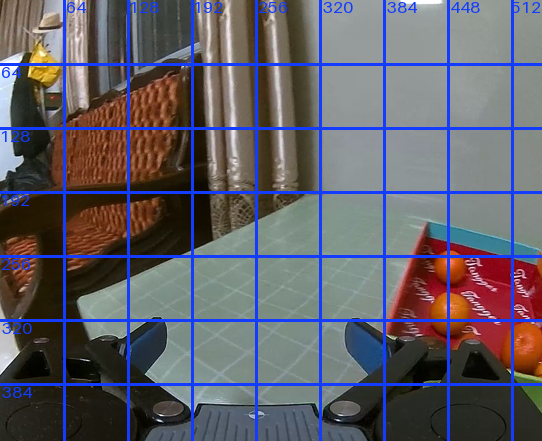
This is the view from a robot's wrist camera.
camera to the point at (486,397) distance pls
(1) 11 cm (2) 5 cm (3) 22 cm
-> 2
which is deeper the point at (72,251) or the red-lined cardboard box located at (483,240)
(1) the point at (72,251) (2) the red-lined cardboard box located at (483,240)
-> 1
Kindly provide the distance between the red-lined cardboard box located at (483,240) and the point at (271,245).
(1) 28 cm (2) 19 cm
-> 1
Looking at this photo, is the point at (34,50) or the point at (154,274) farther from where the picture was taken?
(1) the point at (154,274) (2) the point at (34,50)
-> 2
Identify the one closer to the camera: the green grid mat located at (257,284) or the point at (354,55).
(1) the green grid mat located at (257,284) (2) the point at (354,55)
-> 1
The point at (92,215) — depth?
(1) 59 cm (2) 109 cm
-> 2
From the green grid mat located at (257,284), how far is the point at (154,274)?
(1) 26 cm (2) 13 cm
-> 2
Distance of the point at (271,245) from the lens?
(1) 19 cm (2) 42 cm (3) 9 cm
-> 2
